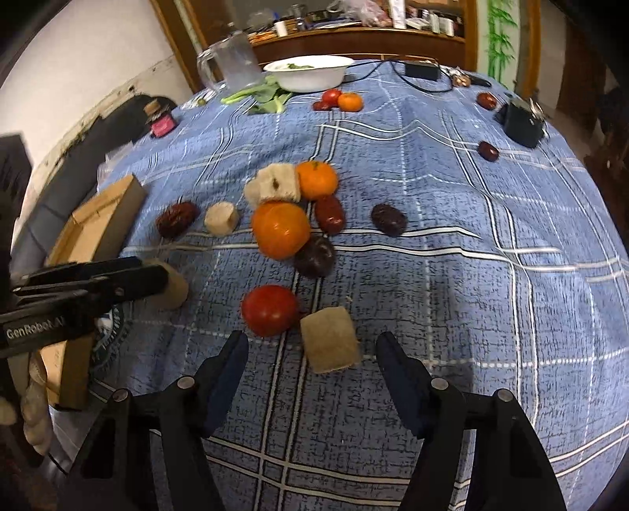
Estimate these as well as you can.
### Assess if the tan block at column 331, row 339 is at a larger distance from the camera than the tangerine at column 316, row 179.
No.

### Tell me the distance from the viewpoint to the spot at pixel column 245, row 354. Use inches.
Roughly 4.0 in.

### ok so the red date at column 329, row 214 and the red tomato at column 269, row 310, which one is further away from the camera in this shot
The red date.

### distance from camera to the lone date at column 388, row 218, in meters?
Roughly 0.153 m.

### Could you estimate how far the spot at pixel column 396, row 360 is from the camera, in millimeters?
Roughly 85 mm.

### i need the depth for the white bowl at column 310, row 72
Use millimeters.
Roughly 275 mm.

